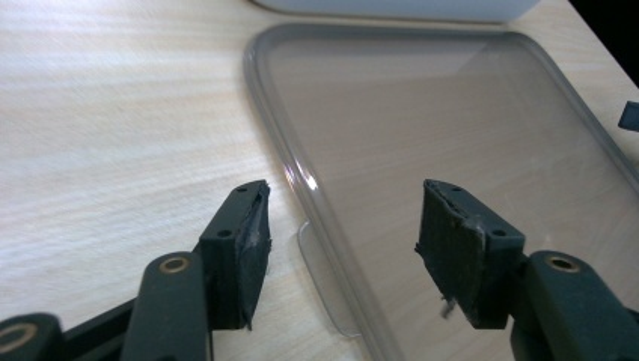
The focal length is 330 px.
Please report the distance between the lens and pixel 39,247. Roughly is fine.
Close to 9 centimeters.
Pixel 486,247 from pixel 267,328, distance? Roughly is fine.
About 7 centimeters.
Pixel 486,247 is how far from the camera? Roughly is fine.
Maybe 7 centimeters.
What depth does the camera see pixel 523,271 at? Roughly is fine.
Pixel 523,271 sits about 7 centimeters away.
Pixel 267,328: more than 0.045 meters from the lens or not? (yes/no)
Yes.
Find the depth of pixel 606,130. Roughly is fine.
Depth: 32 centimeters.
